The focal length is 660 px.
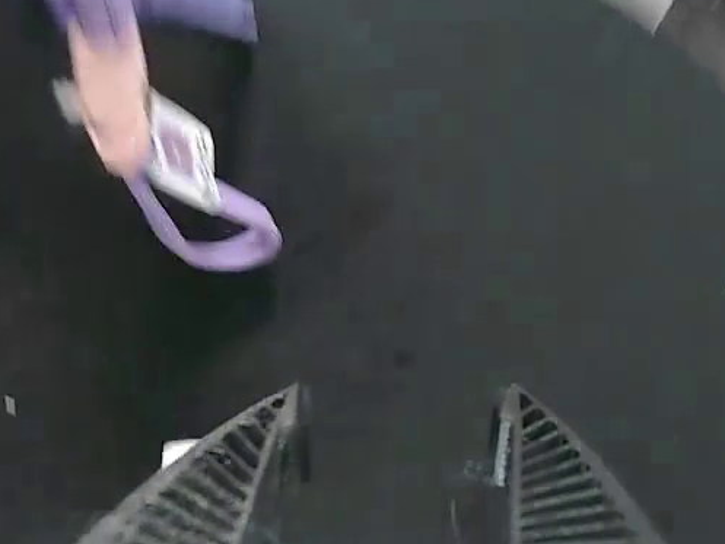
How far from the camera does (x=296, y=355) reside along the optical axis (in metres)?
0.268

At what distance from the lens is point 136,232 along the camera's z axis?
27.8 cm

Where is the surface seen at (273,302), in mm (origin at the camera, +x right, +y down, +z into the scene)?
(-37, 13, 274)

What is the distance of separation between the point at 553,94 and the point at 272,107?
5.56 inches

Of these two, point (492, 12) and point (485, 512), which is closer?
point (485, 512)

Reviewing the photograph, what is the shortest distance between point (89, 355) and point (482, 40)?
0.240 meters

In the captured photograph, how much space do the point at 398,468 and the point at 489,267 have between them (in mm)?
98

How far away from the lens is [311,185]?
0.973 feet

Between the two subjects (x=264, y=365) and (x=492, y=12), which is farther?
(x=492, y=12)

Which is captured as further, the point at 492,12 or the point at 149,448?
the point at 492,12

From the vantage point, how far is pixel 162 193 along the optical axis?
285 mm

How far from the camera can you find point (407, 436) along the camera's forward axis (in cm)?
26.2

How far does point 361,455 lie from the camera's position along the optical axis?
257mm

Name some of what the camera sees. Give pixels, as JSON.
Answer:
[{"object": "small printed tag", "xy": [178, 158]}]

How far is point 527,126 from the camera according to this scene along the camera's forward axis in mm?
327

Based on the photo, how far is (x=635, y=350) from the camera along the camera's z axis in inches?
11.47

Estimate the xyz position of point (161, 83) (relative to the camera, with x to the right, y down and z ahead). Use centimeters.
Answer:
(-9.1, -8.5, 30.3)

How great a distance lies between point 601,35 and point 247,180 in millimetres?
206
